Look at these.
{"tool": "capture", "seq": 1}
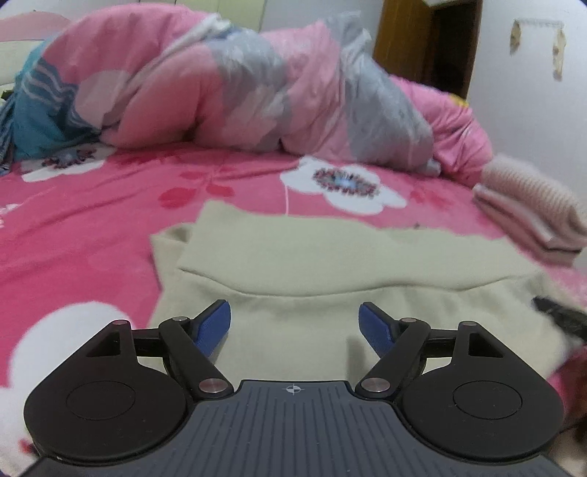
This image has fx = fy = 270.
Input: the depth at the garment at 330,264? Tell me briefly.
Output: 20.2 cm or so.
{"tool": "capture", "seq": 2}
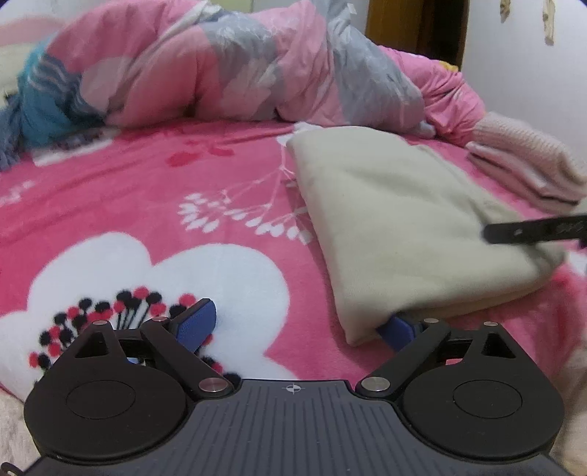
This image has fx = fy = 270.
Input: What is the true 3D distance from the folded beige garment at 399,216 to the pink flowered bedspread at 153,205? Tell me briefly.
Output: 21.7 cm or so.
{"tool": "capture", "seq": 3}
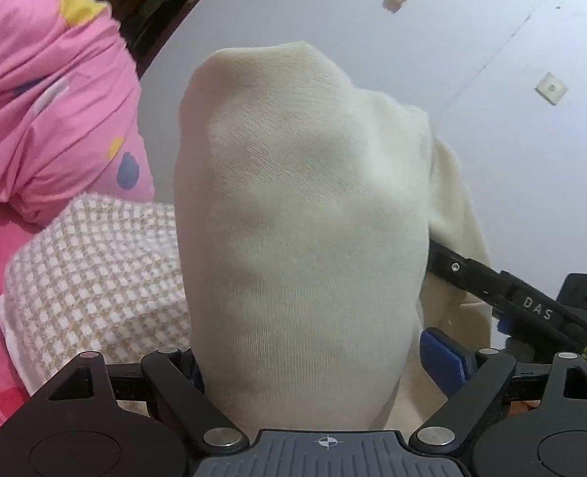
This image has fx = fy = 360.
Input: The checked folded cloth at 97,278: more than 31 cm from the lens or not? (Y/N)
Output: N.
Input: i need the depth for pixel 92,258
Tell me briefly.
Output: 23.6 cm, roughly.
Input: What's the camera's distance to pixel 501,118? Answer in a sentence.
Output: It's roughly 87.1 cm from the lens.
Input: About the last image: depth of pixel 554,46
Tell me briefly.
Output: Maybe 77.6 cm.
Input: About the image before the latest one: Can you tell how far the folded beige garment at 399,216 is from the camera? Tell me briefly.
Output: Approximately 17.3 cm.
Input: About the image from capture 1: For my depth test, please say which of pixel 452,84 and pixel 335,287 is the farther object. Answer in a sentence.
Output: The more distant is pixel 452,84.
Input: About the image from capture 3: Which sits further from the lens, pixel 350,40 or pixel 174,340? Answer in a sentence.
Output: Pixel 350,40 is further away.
